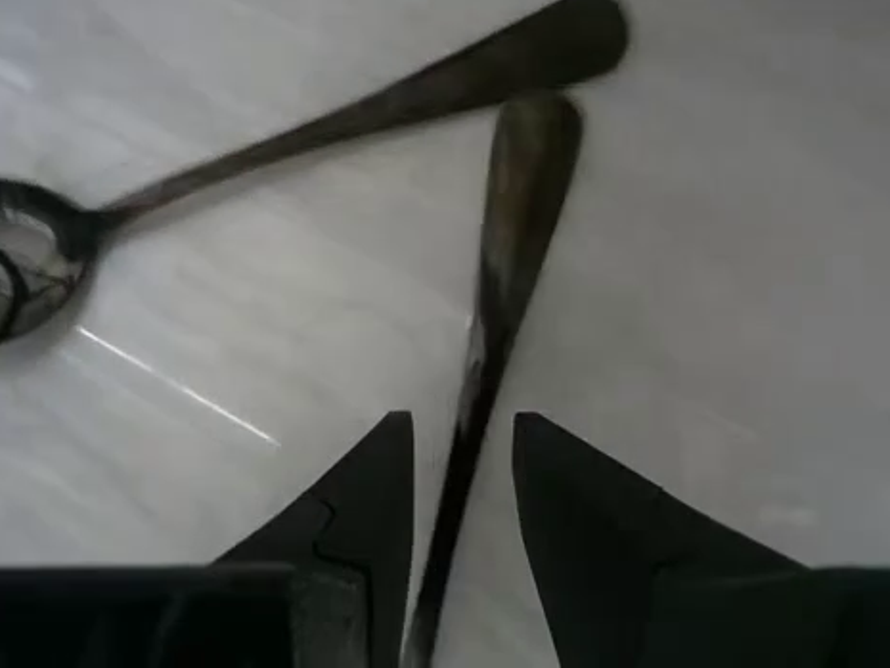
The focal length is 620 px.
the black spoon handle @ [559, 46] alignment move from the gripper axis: right: 2 centimeters, up: 7 centimeters
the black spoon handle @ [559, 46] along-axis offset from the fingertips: 4 centimeters
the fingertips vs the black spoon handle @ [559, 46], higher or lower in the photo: lower
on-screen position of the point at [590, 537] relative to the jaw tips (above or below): below
